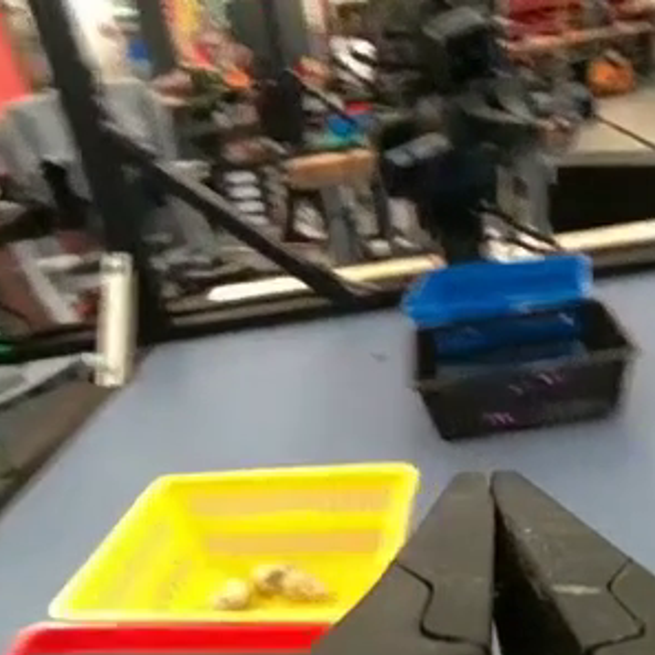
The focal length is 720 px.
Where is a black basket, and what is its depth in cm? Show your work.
Pixel: (488, 398)
Edge pixels: (418, 389), (633, 352)
Size in the image = √((633 − 418)² + (389 − 352)²) = 218 px
True size ≈ 14.2 cm
Depth = focal length × true size / size in the image = 720 × 14.2 / 218 = 46.9 cm
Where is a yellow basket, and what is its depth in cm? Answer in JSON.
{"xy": [316, 519], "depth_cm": 40.3}
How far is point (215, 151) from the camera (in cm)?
227.0
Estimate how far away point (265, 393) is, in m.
0.64
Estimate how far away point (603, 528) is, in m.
0.40
